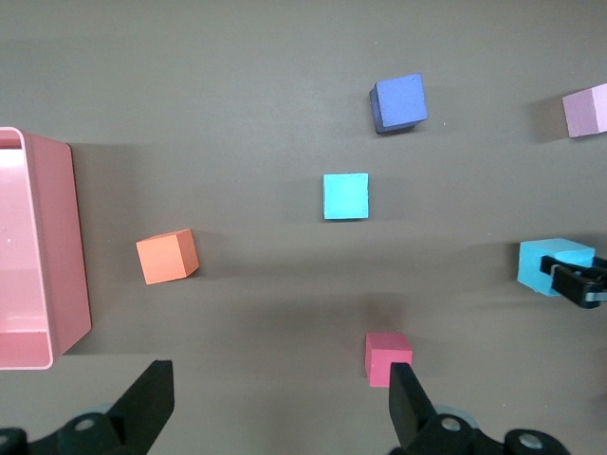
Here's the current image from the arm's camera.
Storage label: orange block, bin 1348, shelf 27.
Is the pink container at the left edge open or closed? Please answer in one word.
Open
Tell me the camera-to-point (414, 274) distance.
57.0 centimetres.
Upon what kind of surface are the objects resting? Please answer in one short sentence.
The objects are resting on a plain, smooth grey surface.
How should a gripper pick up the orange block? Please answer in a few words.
Grip two opposite sides gently.
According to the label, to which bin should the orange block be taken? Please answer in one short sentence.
The orange block should be taken to bin 1348.
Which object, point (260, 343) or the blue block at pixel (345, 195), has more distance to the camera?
Point (260, 343).
